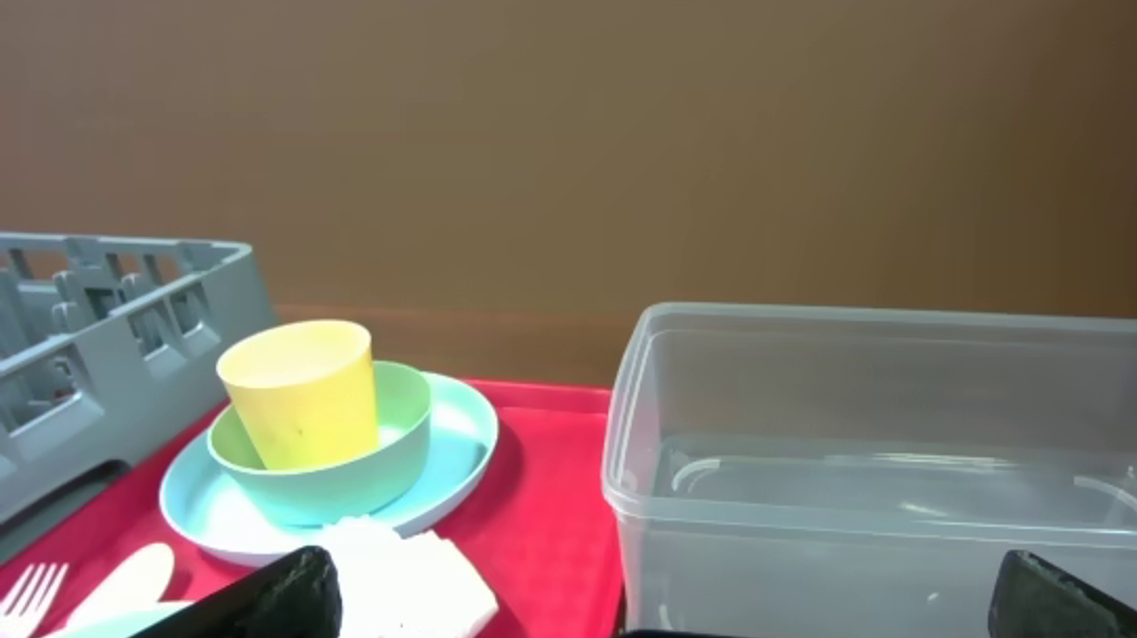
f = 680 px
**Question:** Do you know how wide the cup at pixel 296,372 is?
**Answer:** roughly 6.9 cm

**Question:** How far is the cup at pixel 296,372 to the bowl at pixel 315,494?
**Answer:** roughly 6.4 cm

